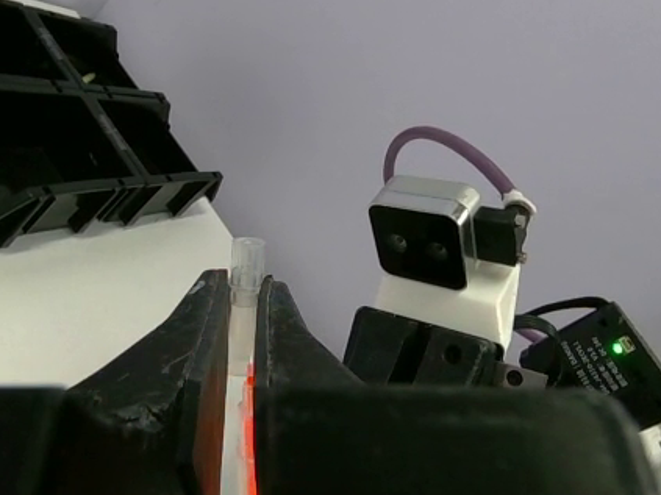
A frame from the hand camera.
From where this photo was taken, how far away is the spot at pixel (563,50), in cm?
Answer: 67.3cm
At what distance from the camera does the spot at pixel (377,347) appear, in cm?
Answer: 25.0cm
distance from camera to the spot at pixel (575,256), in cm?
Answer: 70.2cm
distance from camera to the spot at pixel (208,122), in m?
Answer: 0.840m
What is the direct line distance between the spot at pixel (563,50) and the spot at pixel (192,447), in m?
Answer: 0.699m
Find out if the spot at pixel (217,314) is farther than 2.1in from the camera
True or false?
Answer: True
